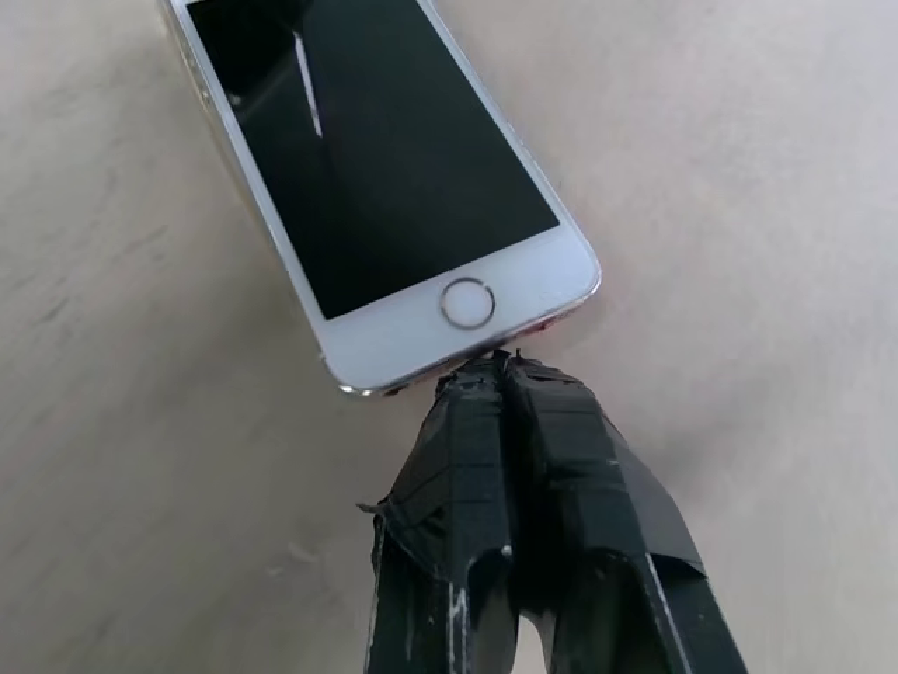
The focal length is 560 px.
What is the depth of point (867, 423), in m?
0.112
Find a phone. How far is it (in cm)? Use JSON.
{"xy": [428, 245], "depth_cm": 10.5}
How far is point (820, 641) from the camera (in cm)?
9.8
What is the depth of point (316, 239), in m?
0.104
